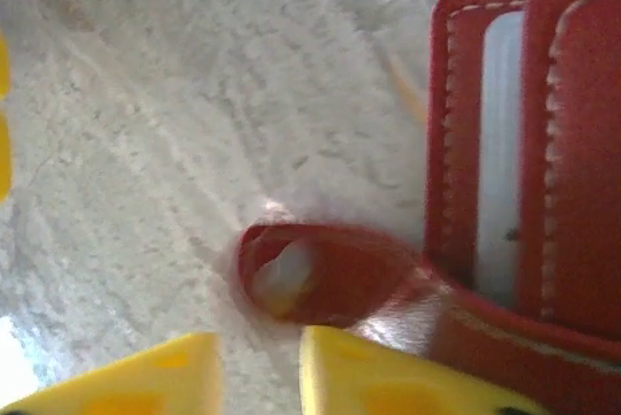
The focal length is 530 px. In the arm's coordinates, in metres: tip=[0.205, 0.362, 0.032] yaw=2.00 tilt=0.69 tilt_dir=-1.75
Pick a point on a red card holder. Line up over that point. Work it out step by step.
Red card holder: pixel (590, 343)
Spot straight below the gripper: (297, 331)
Error right in the image ≈ 0.050 m
Error up in the image ≈ 0.015 m, ignoring height (the point only appears below the landing spot because of the viewpoint)
Image right, in the arm's axes = (cos(yaw), sin(yaw)) = (cos(2.00), sin(2.00)) = (-0.416, 0.909)
Image up, in the arm's axes = (-sin(yaw), cos(yaw)) = (-0.909, -0.416)
Move = error right × image right + error up × image up = 0.050 × (-0.416, 0.909) + 0.015 × (-0.909, -0.416) = (-0.034, 0.039) m
New position = tip + move = (0.205, 0.362) + (-0.034, 0.039) = (0.171, 0.401) m
Length of the move = √((-0.034)² + 0.039²) = 0.052 m
Lined up before moving (within 0.02 m)? 0.052 ≥ 0.02, so no
